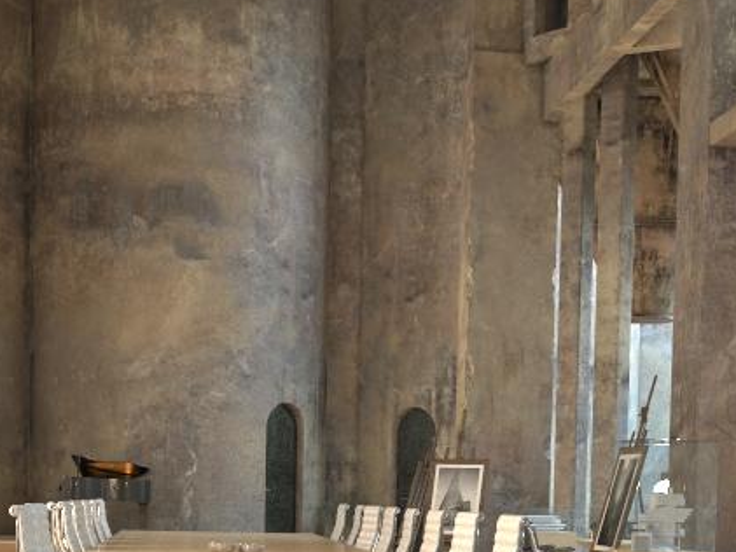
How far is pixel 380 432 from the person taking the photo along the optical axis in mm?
26367

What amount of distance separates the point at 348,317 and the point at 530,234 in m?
8.54

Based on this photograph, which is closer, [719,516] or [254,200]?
[719,516]

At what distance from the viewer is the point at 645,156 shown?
20.9m

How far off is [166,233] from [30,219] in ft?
9.61

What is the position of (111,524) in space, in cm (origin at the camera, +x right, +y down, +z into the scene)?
(-414, 396, 2462)

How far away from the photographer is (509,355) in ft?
62.2

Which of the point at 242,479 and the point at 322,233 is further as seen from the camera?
the point at 322,233

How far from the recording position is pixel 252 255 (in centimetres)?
2552

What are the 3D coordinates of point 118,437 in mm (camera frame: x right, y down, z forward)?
(-4004, 2566, 24782)

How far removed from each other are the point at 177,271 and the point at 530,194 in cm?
774

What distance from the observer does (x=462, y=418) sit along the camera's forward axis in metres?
17.4

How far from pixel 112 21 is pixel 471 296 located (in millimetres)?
9503

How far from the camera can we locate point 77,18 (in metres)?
26.1

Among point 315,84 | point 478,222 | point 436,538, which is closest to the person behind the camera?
point 436,538

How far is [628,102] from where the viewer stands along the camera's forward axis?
18647 millimetres

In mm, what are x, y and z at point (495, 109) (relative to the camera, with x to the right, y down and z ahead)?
(1552, -1969, 19338)

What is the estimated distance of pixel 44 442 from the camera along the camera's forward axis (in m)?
25.6

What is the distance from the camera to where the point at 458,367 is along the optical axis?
1934 cm

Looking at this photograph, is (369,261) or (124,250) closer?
(124,250)

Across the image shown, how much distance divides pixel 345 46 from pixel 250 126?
3.04m

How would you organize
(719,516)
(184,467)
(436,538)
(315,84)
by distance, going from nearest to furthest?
(436,538) → (719,516) → (184,467) → (315,84)

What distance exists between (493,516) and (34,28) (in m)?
12.9
